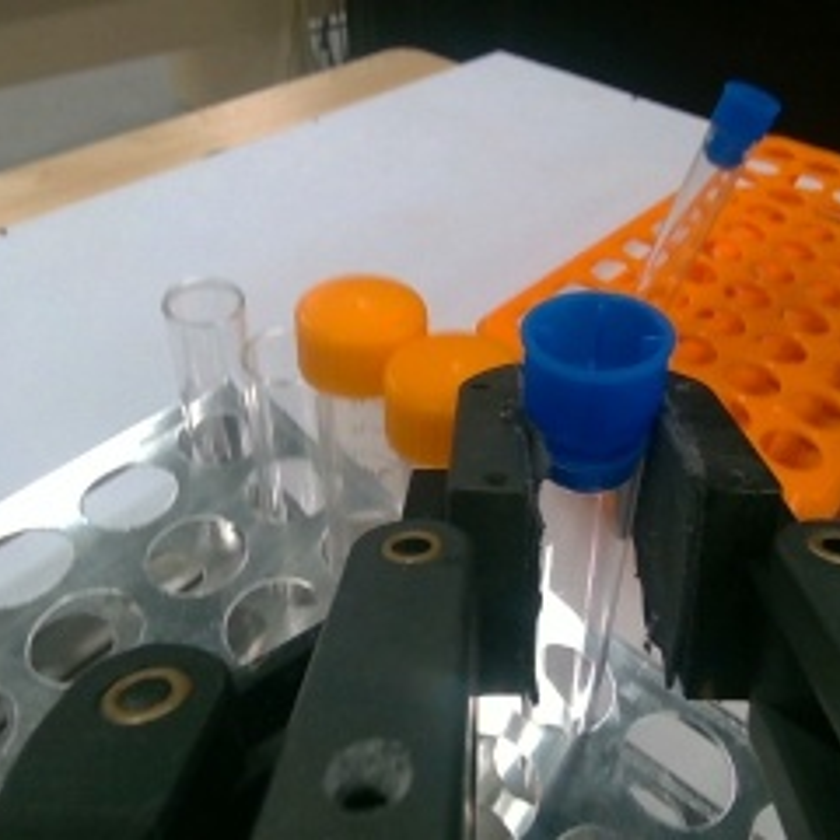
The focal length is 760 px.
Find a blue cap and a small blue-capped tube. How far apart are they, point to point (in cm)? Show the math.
Blue cap: pixel (589, 428), depth ≈ 8.5 cm
Small blue-capped tube: pixel (743, 113), depth ≈ 20.7 cm
Gap across the image ≈ 10.2 cm
Depth gap = 20.7 - 8.5 = 12.2 cm
Total distance = √(gap across the image² + depth gap²) = √(10.2² + 12.2²) = 15.9 cm
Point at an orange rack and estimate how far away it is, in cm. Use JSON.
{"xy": [813, 323], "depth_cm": 27.2}
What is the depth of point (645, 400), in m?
0.086
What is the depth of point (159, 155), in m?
0.471
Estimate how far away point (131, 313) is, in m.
0.320
